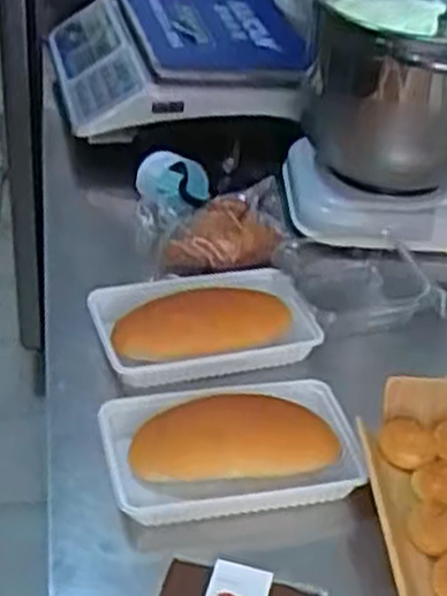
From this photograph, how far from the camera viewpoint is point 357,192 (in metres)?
1.023

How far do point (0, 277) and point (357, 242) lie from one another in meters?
1.353

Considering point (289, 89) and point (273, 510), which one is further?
point (289, 89)

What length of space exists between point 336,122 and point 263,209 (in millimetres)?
156

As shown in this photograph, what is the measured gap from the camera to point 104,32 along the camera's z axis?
1226 mm

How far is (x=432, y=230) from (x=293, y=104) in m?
0.236

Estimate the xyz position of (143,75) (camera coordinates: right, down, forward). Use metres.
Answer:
(-0.096, -0.264, 1.099)

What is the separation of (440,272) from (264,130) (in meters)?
0.307

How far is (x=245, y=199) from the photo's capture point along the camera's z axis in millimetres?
978

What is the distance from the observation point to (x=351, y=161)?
3.373 ft

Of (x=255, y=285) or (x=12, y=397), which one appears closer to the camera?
(x=255, y=285)

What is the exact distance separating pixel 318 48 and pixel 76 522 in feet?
2.436

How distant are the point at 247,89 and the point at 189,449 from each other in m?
0.545

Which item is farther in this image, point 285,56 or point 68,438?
point 285,56

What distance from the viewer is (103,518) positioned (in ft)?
2.249

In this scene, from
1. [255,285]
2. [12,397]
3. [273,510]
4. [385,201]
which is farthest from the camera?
[12,397]

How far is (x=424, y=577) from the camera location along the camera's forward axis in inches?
25.73

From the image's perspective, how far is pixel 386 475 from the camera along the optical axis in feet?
2.374

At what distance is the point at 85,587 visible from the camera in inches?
24.88

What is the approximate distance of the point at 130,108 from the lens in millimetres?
1110

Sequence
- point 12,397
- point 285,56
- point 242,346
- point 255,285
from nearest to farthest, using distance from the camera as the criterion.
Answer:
point 242,346
point 255,285
point 285,56
point 12,397

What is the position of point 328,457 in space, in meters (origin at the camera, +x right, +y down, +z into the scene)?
(0.088, 0.132, 0.730)

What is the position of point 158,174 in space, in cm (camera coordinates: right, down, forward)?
(-7.4, -13.9, 103.3)
